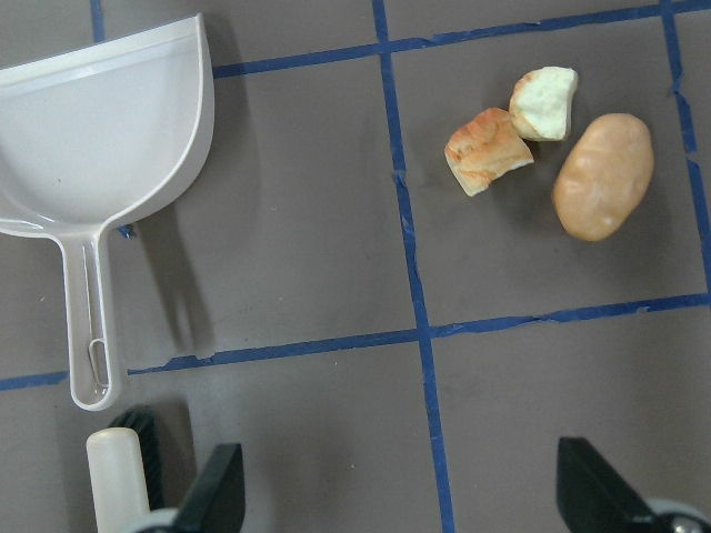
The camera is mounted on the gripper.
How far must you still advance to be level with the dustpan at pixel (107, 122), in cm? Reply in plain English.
The dustpan at pixel (107, 122) lies ahead of the gripper tips, along the gripper axis, by 28.8 centimetres.
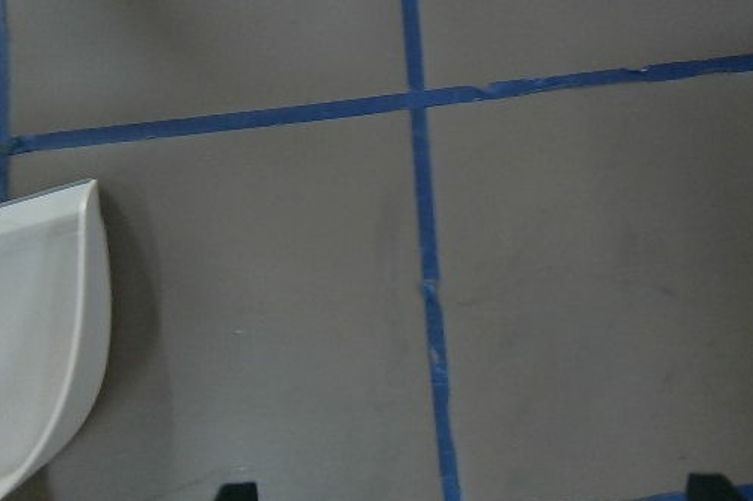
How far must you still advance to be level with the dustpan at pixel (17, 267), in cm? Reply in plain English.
The dustpan at pixel (17, 267) lies ahead of the gripper tips, along the gripper axis, by 23.2 centimetres.
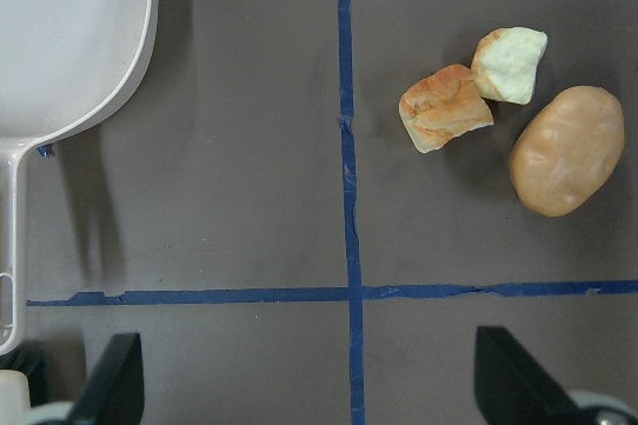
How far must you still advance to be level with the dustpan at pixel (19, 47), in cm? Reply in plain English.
The dustpan at pixel (19, 47) lies ahead of the gripper tips, along the gripper axis, by 27.5 centimetres.
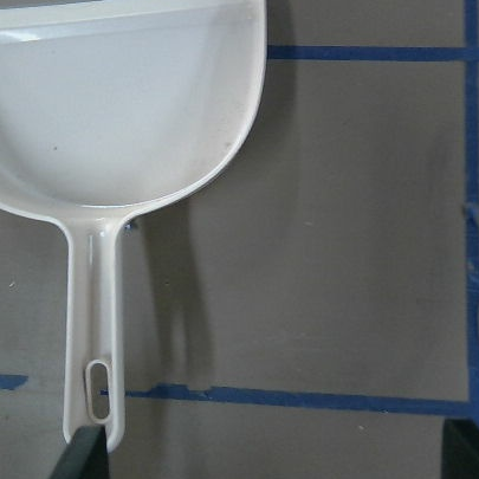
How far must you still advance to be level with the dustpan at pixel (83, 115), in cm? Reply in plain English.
The dustpan at pixel (83, 115) lies ahead of the gripper tips, along the gripper axis, by 23.6 centimetres.
